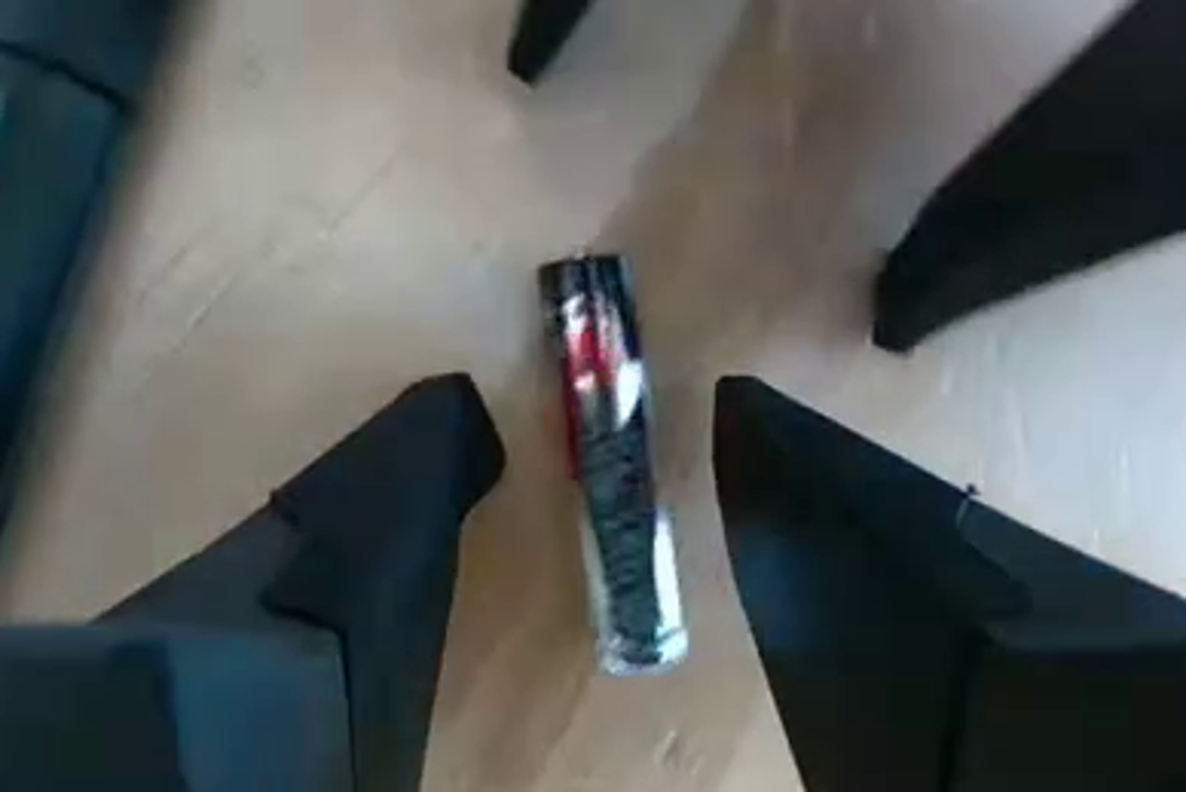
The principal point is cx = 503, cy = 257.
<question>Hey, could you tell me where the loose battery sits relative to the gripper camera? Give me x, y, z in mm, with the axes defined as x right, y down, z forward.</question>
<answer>(11, 22, 104)</answer>
